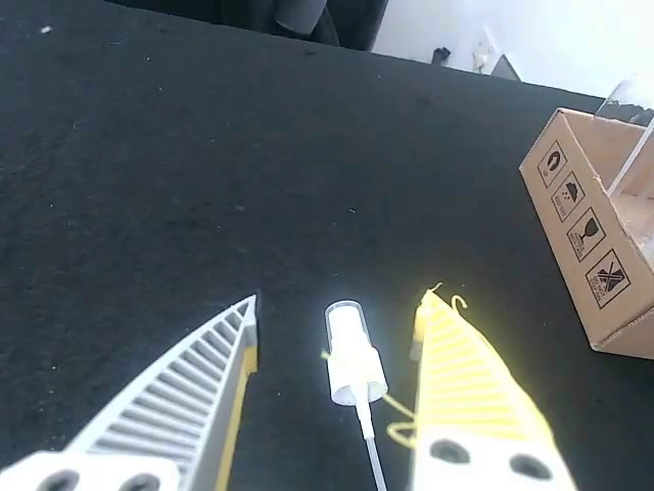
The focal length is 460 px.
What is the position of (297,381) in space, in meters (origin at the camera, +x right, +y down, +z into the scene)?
(-0.008, 0.062, 0.204)

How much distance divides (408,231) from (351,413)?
122 millimetres

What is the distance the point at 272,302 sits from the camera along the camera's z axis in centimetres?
22.9

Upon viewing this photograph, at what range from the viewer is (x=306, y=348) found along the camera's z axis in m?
0.215

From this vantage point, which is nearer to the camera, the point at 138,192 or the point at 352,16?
the point at 138,192

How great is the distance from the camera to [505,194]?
0.328 meters

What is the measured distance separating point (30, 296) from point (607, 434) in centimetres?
27.0

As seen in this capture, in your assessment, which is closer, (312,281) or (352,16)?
(312,281)

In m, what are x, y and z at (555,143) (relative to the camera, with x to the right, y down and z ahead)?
(0.160, -0.064, 0.311)

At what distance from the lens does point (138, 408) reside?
8.7 centimetres

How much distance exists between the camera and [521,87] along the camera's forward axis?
447mm

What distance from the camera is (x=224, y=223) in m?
0.257

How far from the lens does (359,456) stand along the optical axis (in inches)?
7.40

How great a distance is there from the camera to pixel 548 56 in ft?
3.896

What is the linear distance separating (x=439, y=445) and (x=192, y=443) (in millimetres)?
43

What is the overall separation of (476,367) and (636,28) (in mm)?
1101

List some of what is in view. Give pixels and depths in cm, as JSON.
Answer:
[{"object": "socket", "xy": [480, 56], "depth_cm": 154.5}, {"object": "white wall", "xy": [582, 42], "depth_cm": 106.2}]

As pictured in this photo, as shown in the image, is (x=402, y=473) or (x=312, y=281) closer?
(x=402, y=473)
